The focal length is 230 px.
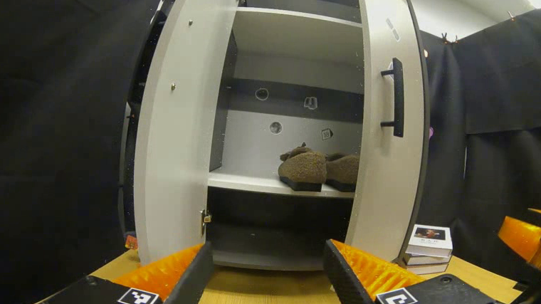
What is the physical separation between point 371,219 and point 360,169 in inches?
4.13

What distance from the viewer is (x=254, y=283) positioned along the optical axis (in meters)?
0.49

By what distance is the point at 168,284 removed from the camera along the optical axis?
8.8 cm

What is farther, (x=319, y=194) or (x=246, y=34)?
(x=246, y=34)

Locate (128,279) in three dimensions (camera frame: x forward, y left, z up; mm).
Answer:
(81, 71, -74)

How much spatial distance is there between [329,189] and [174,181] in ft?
0.97

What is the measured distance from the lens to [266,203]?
685mm

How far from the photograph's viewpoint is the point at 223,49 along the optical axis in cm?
41.7

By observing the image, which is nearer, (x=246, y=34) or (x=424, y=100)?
(x=424, y=100)

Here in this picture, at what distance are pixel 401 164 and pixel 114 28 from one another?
1177 millimetres

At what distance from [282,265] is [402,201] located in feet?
0.94

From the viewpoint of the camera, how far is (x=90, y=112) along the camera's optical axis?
2.253ft

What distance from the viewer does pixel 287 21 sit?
1.584 ft

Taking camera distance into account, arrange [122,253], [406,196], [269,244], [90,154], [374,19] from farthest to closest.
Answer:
1. [122,253]
2. [90,154]
3. [269,244]
4. [406,196]
5. [374,19]

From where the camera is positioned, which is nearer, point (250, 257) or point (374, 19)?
point (374, 19)

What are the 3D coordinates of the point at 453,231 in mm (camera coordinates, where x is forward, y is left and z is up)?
(965, -1105, -562)

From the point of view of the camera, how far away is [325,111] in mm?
719

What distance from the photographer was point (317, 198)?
69.5 cm

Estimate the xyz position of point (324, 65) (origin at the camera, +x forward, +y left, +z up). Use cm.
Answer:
(69.9, -18.1, 33.0)

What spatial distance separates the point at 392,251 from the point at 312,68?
0.65 m

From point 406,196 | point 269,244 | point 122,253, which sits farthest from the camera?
point 122,253

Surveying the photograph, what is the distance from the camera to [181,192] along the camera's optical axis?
28.7 cm

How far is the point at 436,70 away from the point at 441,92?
14.6 cm
